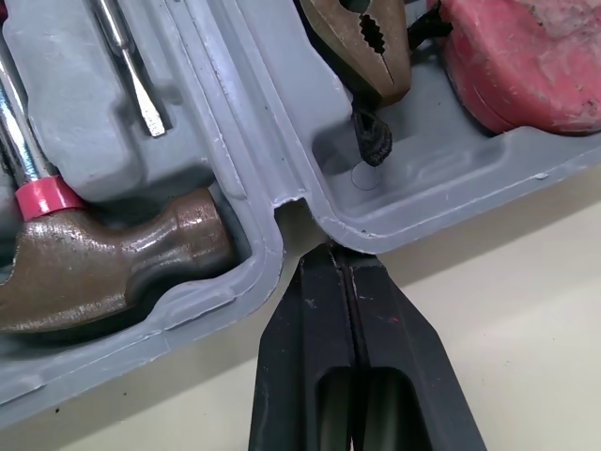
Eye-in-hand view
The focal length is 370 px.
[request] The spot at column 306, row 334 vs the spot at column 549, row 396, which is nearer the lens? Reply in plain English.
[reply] Of the spot at column 549, row 396 and the spot at column 306, row 334, the one nearer the lens is the spot at column 306, row 334.
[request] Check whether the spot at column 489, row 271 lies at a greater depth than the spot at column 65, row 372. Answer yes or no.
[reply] Yes
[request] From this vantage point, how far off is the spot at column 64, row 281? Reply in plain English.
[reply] The scene depth at the spot at column 64, row 281 is 82 mm.
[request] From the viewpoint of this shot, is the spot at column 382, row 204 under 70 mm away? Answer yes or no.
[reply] No
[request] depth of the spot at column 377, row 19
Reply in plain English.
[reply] The photo places the spot at column 377, row 19 at a depth of 93 mm.
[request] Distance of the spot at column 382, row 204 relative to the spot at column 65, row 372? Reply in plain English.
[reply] From the spot at column 65, row 372 to the spot at column 382, row 204 it is 81 mm.
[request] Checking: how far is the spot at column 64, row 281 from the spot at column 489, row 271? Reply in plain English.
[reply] The Euclidean distance from the spot at column 64, row 281 to the spot at column 489, row 271 measures 107 mm.
